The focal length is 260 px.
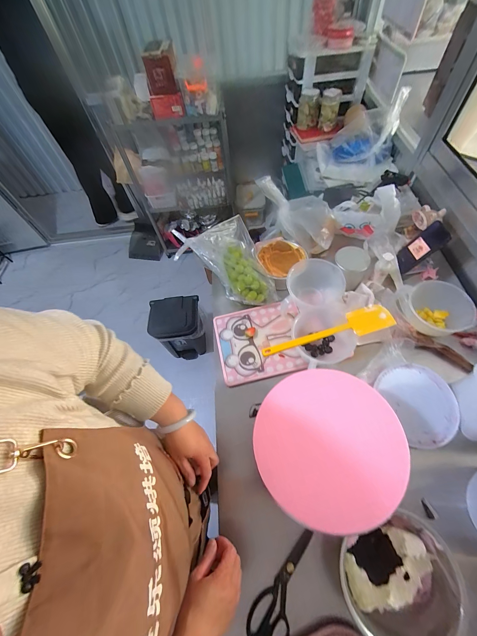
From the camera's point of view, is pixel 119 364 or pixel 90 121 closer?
pixel 119 364

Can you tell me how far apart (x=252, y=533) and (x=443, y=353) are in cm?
69.1

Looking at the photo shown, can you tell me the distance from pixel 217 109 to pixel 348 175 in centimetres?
67.6

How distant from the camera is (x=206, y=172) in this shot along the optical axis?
5.300 ft

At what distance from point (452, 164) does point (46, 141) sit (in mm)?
2697

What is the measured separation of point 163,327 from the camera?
4.209 ft

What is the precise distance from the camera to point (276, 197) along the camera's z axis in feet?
2.677

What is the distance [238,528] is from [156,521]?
507 millimetres

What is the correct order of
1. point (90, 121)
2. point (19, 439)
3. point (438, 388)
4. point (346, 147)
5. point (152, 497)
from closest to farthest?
point (19, 439) < point (152, 497) < point (438, 388) < point (346, 147) < point (90, 121)

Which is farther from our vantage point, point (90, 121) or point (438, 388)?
point (90, 121)

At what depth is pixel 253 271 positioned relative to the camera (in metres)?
0.753

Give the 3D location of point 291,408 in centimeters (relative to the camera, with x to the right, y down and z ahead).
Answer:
(11.5, 19.5, 52.8)

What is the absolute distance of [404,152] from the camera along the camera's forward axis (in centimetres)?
109.0

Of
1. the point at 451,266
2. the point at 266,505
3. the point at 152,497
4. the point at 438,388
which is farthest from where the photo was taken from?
the point at 451,266

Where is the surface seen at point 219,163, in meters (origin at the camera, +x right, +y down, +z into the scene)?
(-0.103, -0.900, 1.581)

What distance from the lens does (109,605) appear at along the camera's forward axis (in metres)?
0.195

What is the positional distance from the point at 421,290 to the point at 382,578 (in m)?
0.657

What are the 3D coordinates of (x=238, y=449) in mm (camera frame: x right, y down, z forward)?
(4, 436, 815)

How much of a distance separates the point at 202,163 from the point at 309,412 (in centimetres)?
156.8

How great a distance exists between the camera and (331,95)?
1149mm

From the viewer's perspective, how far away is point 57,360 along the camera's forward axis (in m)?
0.292

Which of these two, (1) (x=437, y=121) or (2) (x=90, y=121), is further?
(2) (x=90, y=121)

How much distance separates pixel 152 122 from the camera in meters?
1.365
